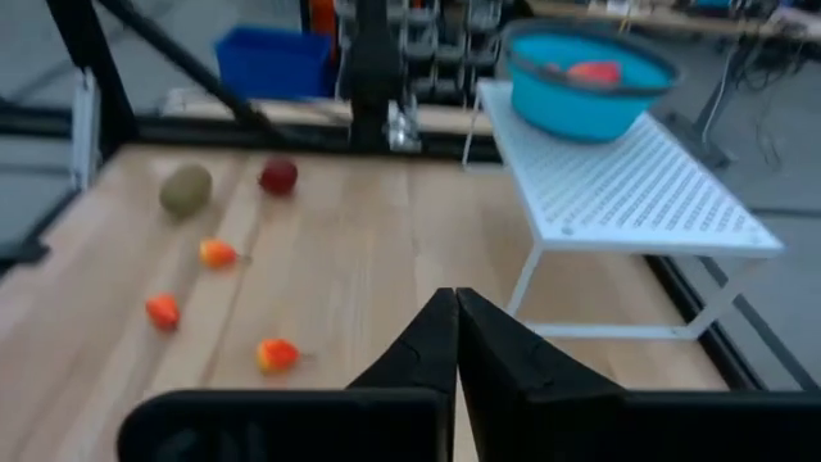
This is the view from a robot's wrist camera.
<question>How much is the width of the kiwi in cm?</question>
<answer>6.9 centimeters.</answer>
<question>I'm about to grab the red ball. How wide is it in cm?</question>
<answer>4.7 centimeters.</answer>
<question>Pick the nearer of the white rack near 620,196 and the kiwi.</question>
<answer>The white rack.</answer>
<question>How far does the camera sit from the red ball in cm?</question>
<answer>53.6 centimeters.</answer>
